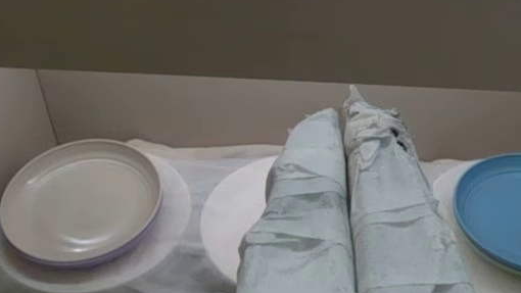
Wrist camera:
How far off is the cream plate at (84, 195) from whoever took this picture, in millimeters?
819 millimeters.

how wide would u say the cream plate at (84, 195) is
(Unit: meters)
0.189 meters.

